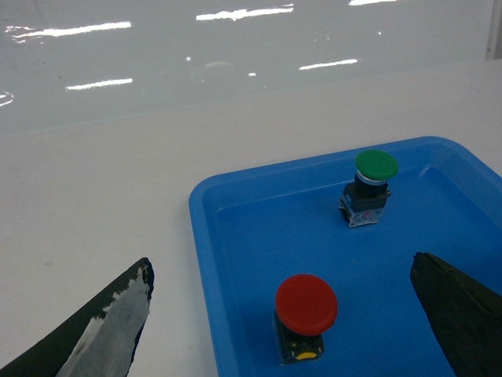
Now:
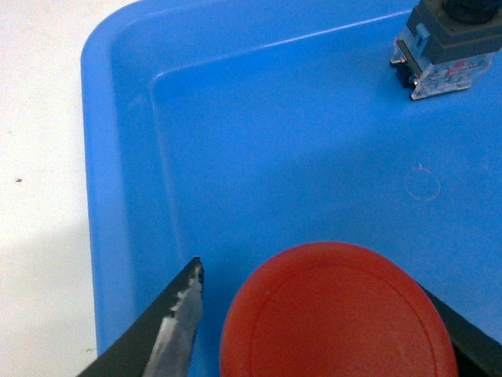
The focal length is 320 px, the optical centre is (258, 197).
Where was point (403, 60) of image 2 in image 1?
[343, 207]
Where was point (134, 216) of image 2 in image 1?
[219, 276]
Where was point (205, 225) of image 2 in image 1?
[246, 286]
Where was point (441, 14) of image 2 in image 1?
[354, 192]
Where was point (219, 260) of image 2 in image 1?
[254, 302]
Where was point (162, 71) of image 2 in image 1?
[221, 207]
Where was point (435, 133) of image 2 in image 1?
[361, 244]
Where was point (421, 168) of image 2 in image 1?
[353, 261]
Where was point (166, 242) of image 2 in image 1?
[229, 292]
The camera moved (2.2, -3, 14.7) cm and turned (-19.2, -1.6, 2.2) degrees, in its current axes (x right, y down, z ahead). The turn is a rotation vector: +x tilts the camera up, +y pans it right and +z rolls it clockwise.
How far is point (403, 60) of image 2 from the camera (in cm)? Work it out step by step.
Match in image 1: (343, 207)
Lens distortion: small
Without the rotation = (343, 207) rotated by (19.2, 1.6, -2.2) degrees = (355, 93)
Shift in x = 355 - 403 = -48 px
Pixels from centre = 355 - 258 = 97 px
Depth = (focal length * move right - pixels from centre * move ahead) / shift = (320 * 2.2 - 97 * 14.7) / (-48) = (704 - 1425.9) / (-48) = -721.9 / (-48) = 15.0 cm
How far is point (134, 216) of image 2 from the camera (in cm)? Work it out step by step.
Match in image 1: (219, 276)
Lens distortion: small
Without the rotation = (219, 276) rotated by (19.2, 1.6, -2.2) degrees = (230, 168)
Shift in x = 230 - 134 = 96 px
Pixels from centre = 230 - 258 = -28 px
Depth = (focal length * move right - pixels from centre * move ahead) / shift = (320 * 2.2 - (-28) * 14.7) / 96 = (704 - (-411.6)) / 96 = 1115.6 / 96 = 11.6 cm
